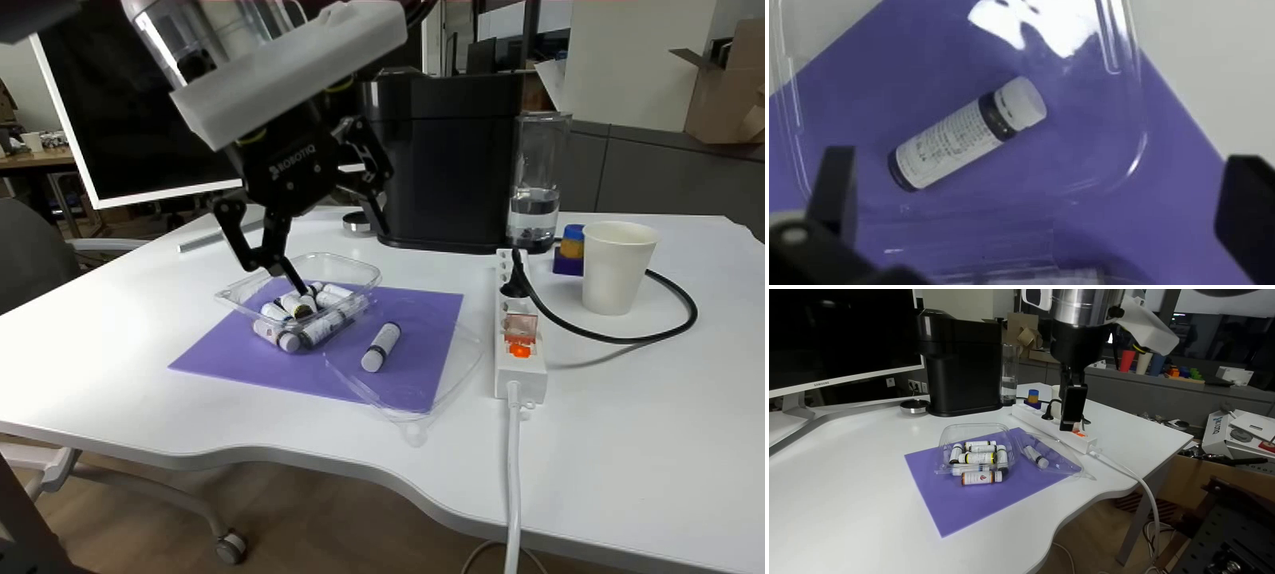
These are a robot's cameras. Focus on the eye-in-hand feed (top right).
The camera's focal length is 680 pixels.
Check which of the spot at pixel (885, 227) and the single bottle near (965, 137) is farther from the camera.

The spot at pixel (885, 227).

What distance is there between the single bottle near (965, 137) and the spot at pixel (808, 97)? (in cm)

10.0 cm.

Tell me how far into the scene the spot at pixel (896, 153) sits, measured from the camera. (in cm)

32.5 cm.

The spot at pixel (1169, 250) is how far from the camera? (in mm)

334 mm.

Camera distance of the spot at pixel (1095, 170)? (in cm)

32.9 cm.

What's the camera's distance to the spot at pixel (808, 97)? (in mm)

351 mm.

